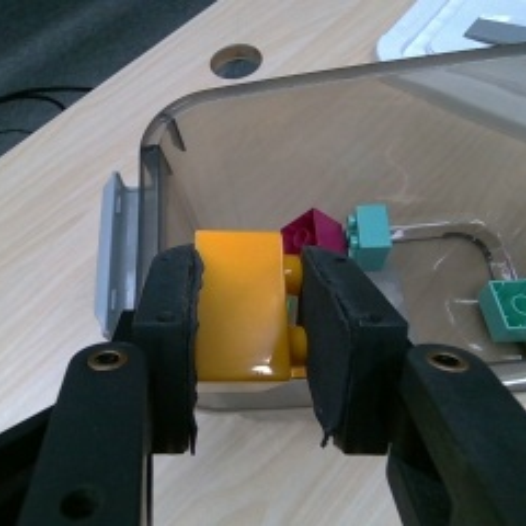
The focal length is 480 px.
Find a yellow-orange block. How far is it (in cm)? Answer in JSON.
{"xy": [242, 301], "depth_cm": 10.4}
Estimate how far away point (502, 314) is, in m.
0.271
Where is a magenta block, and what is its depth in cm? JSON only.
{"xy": [314, 233], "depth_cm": 31.4}
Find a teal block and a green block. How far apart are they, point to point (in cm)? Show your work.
Teal block: pixel (371, 235), depth ≈ 29.8 cm
Green block: pixel (520, 307), depth ≈ 28.1 cm
Difference across the image ≈ 9.4 cm
Depth difference = 29.8 - 28.1 = 1.7 cm
Straight-line distance = √(difference across the image² + depth difference²) = √(9.4² + 1.7²) = 9.6 cm
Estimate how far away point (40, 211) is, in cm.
39.7
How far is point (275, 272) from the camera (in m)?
0.110
